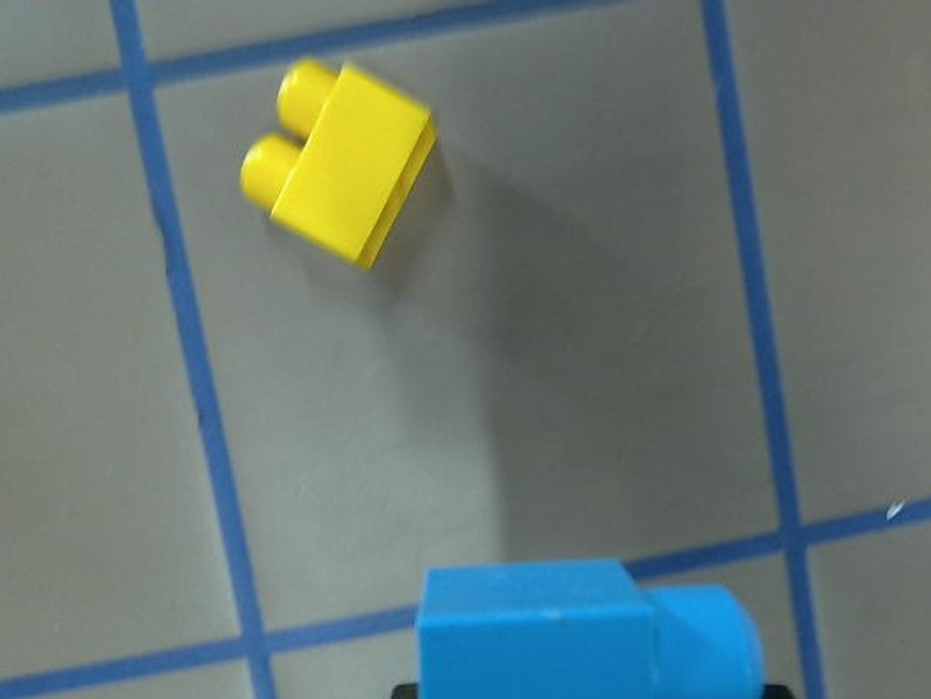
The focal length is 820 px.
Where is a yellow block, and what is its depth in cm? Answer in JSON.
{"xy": [337, 189], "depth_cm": 32.6}
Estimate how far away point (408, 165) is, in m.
0.333
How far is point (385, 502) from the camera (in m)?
0.366
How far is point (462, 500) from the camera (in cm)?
36.8
